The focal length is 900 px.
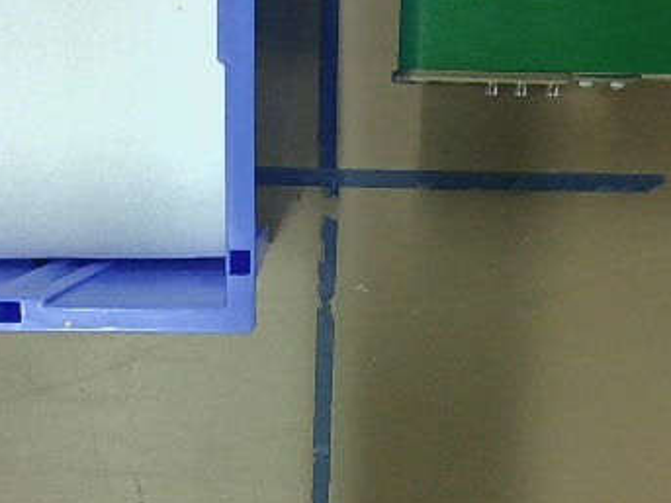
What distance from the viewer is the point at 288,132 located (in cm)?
49.2

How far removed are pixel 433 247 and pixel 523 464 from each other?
0.134 metres

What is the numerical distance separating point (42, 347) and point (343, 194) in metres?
0.189

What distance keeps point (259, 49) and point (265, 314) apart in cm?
14.4

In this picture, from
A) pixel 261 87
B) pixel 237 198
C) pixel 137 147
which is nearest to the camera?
pixel 237 198

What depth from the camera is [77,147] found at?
45.7 cm

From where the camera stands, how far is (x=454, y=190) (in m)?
0.498

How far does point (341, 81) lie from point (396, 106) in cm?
3.3

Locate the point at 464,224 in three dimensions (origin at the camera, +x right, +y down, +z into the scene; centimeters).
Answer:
(7.0, -1.5, 50.0)

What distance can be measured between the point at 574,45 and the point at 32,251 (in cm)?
28.4

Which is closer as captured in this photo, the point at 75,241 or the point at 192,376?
the point at 75,241

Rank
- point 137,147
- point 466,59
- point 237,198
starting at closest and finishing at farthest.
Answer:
1. point 237,198
2. point 466,59
3. point 137,147

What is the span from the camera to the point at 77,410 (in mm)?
504

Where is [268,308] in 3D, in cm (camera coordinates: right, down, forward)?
(-3.7, 3.2, 50.1)

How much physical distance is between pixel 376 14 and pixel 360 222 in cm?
11.1

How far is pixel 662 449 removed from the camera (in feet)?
1.687

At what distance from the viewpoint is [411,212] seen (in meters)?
0.498

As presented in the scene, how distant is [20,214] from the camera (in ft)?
1.504

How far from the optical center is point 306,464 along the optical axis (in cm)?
51.0

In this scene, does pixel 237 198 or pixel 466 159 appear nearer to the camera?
pixel 237 198

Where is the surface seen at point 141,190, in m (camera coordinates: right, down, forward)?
(-0.099, -0.031, 0.460)

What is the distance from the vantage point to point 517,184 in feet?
1.635

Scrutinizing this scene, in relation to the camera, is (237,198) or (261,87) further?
(261,87)
